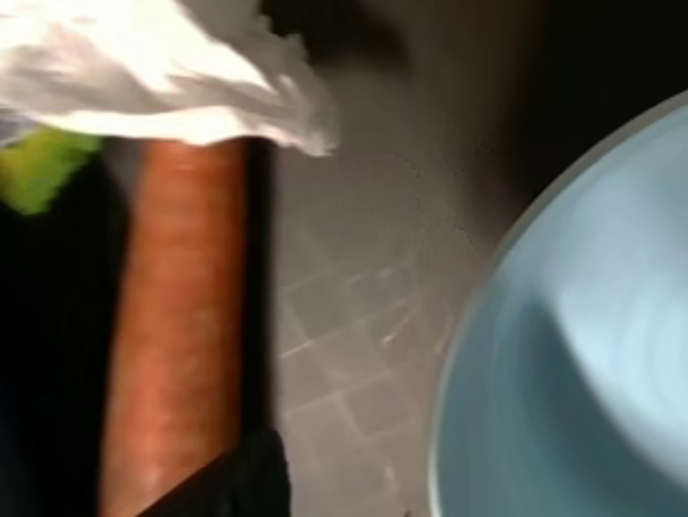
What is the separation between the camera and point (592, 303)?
5.41 inches

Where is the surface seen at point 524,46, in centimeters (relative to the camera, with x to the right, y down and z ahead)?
(3.4, -4.0, 13.2)

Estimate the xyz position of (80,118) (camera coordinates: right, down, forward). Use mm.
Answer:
(-42, -23, 130)

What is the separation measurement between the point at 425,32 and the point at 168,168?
53 mm

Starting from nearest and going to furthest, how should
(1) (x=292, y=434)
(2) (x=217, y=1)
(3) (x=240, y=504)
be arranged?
(3) (x=240, y=504), (2) (x=217, y=1), (1) (x=292, y=434)

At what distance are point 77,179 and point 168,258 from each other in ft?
0.114

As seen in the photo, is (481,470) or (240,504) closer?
(240,504)

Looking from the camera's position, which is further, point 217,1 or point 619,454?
point 619,454

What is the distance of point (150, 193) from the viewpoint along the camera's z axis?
5.48 inches

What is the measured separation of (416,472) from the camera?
0.535 feet

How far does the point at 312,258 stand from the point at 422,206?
26 millimetres

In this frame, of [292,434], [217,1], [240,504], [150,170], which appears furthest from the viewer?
[292,434]

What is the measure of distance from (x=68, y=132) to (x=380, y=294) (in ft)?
0.216

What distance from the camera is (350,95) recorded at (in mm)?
143

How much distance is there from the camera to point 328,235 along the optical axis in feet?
0.499

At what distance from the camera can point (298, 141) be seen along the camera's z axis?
11.8 centimetres

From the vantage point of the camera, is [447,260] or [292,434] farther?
[292,434]

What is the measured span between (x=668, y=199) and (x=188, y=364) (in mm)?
95

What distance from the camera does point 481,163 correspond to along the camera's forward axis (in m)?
0.140

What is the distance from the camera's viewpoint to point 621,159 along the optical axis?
0.416ft

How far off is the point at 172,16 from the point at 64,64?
0.029m

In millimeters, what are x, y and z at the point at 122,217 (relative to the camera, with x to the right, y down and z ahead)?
(-44, -9, 161)

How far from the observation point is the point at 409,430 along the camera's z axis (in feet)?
0.527
